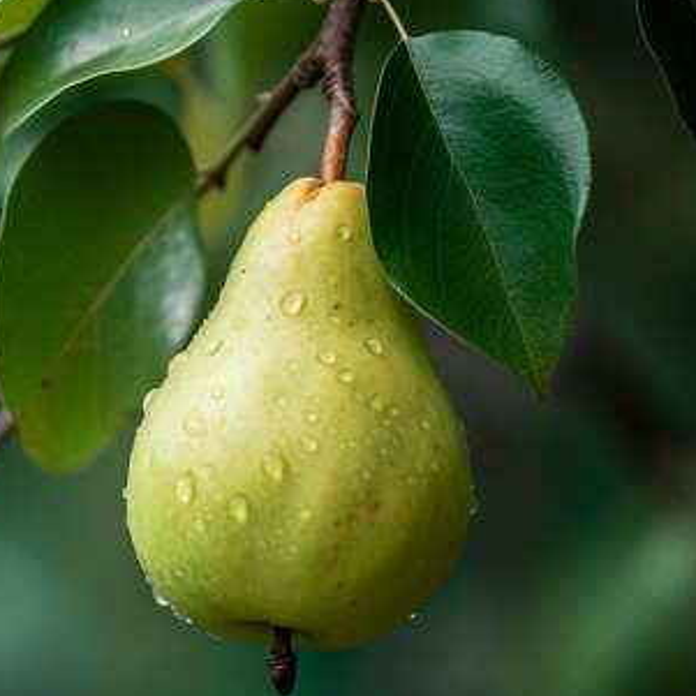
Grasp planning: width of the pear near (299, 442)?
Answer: 6.0 centimeters
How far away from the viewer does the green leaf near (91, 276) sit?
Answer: 52.4 centimeters
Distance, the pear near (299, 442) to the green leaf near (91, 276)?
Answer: 8.4 centimeters
